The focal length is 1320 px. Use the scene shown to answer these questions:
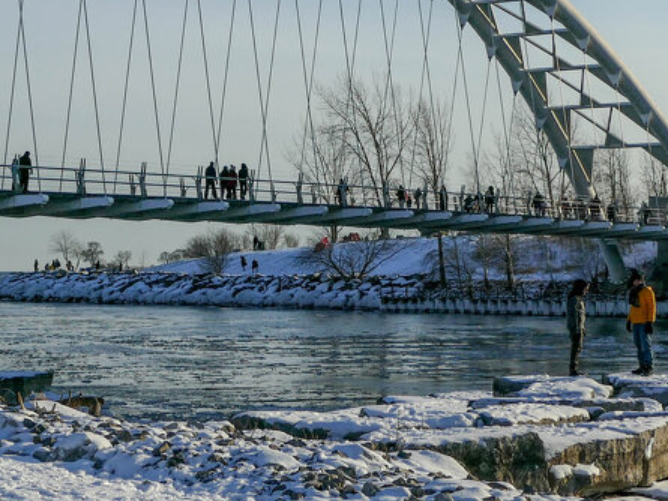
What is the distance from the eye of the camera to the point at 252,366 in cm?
2872

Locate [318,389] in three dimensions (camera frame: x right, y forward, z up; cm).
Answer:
(-28, 2283, -239)

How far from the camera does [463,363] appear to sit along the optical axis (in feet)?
95.6

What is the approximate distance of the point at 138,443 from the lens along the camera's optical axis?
1081cm

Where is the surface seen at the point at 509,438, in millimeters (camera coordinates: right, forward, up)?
(1487, 11519, -1614)

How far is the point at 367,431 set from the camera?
481 inches

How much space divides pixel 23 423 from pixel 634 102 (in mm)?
48094

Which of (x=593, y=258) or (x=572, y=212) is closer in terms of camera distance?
(x=572, y=212)

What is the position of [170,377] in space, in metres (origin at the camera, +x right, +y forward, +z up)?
(-3.18, 25.44, -2.47)

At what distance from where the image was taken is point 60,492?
8.81 m

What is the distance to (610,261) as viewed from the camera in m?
63.1

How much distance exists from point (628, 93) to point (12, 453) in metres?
48.6

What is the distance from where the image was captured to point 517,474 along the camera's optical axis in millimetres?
11389

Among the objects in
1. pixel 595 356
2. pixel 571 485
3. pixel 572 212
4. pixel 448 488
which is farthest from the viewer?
pixel 572 212

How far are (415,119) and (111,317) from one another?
58.7 ft

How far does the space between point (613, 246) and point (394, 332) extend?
20.8 meters

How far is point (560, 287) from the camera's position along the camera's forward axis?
63.9 m

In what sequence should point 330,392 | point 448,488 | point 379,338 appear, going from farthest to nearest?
1. point 379,338
2. point 330,392
3. point 448,488

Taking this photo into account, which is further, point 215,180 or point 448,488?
point 215,180

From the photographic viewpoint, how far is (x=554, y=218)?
51.0 m

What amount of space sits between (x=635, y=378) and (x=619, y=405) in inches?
91.7

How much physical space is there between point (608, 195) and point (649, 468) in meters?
64.9

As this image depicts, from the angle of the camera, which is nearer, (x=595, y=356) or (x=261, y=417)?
(x=261, y=417)
